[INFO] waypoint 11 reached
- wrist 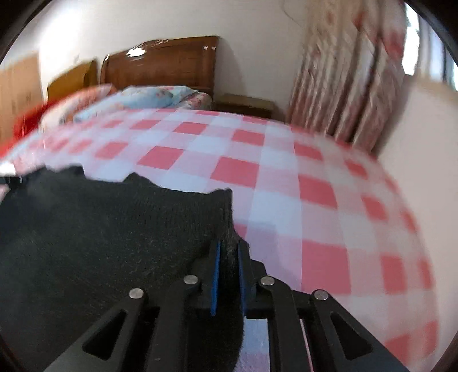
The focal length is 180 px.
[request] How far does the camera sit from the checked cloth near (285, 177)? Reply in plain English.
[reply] Estimated at 8.8 inches.
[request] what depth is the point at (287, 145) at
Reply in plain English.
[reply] It's 11.4 inches away.
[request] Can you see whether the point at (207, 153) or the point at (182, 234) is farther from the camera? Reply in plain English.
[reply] It would be the point at (207, 153).
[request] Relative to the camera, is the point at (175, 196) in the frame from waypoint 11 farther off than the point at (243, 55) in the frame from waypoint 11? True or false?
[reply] false
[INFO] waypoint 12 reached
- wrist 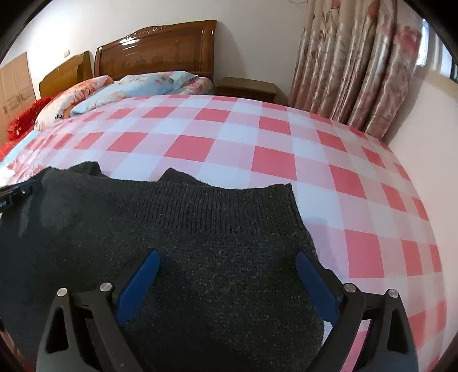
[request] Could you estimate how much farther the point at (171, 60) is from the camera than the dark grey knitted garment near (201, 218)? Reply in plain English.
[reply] About 38.9 inches further away.
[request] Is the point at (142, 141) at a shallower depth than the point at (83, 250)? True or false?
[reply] false
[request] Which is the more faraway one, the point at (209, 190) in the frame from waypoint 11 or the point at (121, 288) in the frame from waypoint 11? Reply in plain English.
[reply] The point at (209, 190) in the frame from waypoint 11 is further.
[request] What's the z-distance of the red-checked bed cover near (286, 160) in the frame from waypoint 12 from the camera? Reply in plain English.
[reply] The depth is 8.4 inches.
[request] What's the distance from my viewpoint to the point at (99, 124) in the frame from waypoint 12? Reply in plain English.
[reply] I'd say 10.9 inches.
